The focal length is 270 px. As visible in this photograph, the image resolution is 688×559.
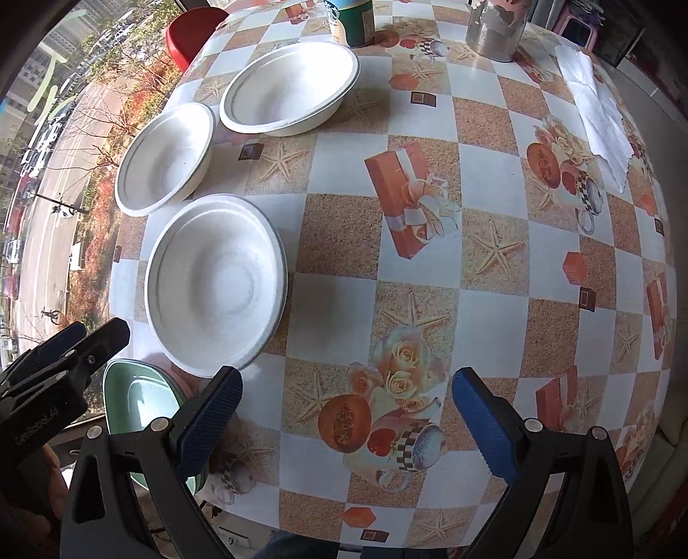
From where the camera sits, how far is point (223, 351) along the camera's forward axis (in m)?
0.187

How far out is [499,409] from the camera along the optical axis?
0.071 m

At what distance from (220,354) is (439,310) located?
0.550 feet

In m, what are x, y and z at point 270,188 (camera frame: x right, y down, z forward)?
(-0.065, -0.087, 0.211)

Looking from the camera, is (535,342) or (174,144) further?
(174,144)

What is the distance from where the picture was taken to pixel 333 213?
202 mm

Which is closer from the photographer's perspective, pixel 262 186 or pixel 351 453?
pixel 351 453

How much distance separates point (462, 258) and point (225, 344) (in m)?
0.196

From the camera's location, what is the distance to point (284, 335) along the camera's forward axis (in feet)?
0.654

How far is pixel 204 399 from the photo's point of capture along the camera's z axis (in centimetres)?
7.6

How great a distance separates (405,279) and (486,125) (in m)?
0.174

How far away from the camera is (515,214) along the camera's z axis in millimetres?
184

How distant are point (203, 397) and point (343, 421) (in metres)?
0.137

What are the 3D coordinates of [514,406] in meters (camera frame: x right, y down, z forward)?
(0.137, 0.095, 0.170)

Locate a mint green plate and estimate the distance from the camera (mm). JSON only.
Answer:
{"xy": [138, 399], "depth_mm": 205}

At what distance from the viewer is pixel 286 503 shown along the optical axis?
18.5 centimetres

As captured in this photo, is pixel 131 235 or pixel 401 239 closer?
pixel 401 239

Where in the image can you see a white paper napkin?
(598, 111)

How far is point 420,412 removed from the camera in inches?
7.14
